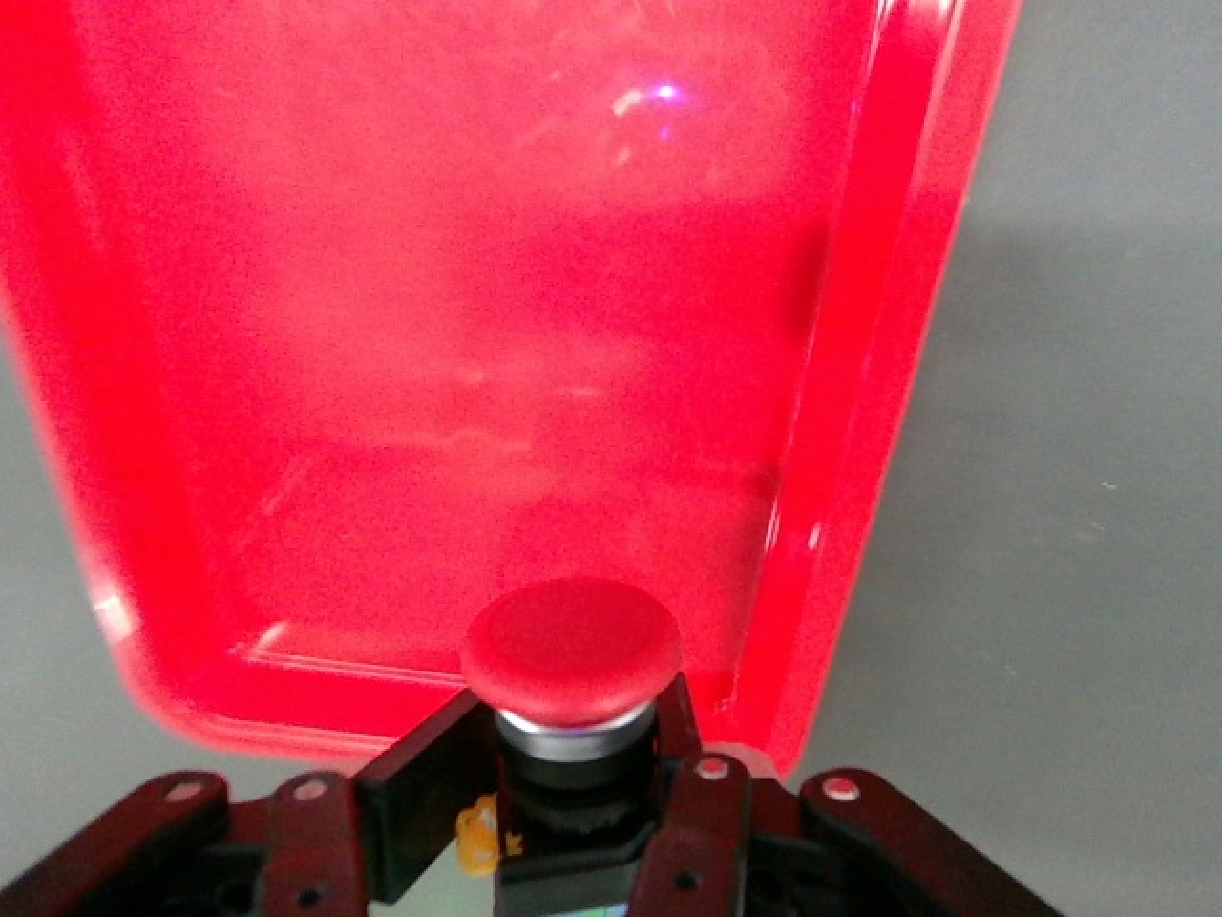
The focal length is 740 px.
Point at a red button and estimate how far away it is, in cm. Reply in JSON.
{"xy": [569, 660], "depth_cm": 12.7}
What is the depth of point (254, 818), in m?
0.106
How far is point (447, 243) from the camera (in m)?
0.223
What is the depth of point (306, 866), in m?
0.089
